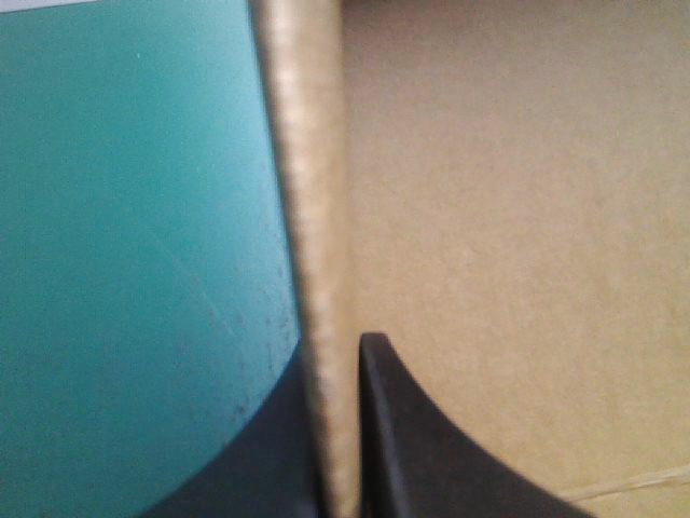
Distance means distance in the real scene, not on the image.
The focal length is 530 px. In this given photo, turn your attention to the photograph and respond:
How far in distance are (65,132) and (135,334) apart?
159 mm

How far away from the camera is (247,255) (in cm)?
33.4

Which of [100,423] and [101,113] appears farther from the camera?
[101,113]

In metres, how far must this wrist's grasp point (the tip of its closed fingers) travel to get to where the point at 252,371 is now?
0.197

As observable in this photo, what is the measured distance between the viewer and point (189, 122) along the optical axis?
0.376 m

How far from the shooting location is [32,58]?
1.315 feet

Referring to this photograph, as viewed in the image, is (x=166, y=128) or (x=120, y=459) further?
(x=166, y=128)

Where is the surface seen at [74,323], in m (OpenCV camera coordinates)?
(-0.157, 0.054, 0.318)

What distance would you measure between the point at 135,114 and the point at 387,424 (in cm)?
35.3

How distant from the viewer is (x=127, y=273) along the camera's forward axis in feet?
1.083

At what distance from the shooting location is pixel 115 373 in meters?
0.306

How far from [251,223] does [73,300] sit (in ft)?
0.377

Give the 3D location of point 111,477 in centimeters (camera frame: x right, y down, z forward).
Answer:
(-12.1, 12.9, 28.3)

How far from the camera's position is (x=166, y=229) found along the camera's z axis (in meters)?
0.342

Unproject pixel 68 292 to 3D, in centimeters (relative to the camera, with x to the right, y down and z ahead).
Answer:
(-16.5, 3.7, 32.6)

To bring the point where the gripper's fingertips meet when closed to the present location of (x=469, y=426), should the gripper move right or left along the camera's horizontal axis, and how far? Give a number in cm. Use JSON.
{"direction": "right", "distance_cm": 4.2}

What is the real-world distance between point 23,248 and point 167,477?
17.0 cm

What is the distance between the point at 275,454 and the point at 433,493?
2.2 cm

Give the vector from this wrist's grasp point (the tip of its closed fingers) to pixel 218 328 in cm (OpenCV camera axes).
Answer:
(-7.4, 2.5, 19.5)

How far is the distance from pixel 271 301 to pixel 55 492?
0.485ft

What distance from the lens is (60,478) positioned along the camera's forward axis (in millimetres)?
284

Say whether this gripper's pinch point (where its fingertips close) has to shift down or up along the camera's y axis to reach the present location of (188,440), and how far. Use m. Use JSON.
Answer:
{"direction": "down", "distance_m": 0.081}

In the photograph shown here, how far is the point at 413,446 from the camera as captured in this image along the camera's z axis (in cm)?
7.3

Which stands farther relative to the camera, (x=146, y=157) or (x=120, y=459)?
(x=146, y=157)

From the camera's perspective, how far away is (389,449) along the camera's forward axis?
0.240 feet
